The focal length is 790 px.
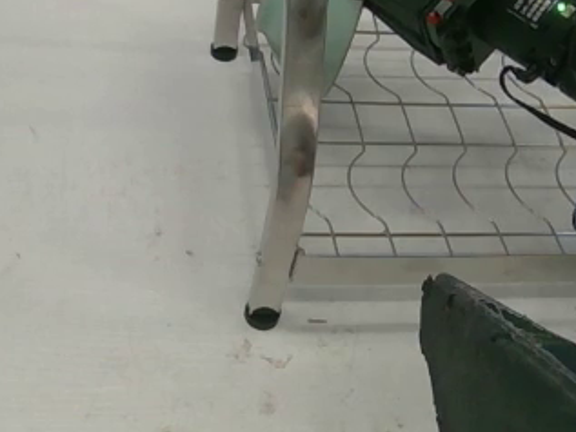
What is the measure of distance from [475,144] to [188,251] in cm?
26.0

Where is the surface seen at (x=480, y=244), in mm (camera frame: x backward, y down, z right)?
(-587, 20, 138)

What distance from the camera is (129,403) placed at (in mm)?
463

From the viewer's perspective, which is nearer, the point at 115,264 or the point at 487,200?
the point at 115,264

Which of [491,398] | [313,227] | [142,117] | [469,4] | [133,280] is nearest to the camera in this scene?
[491,398]

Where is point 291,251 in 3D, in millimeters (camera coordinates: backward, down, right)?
(-457, 20, 1)

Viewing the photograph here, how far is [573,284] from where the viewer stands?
0.576 m

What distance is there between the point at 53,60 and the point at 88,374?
0.950 ft

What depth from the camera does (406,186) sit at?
2.004 ft

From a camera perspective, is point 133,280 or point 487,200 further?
point 487,200

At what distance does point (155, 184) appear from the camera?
573mm

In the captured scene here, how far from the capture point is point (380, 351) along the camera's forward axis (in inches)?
20.31

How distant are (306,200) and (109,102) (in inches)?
10.23

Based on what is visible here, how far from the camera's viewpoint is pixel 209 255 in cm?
54.2

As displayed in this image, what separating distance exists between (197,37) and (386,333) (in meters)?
0.317

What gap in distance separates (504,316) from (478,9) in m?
0.387

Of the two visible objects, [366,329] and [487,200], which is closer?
[366,329]

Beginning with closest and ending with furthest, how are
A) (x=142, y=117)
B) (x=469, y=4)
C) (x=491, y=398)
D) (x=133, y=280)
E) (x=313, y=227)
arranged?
(x=491, y=398)
(x=469, y=4)
(x=133, y=280)
(x=313, y=227)
(x=142, y=117)

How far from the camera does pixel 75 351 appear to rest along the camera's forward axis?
47.9 centimetres

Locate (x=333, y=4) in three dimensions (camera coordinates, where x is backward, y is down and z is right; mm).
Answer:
(-523, -140, 29)

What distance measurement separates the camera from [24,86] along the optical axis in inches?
24.16

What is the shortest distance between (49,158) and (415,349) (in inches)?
11.54

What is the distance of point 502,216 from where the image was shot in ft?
1.990
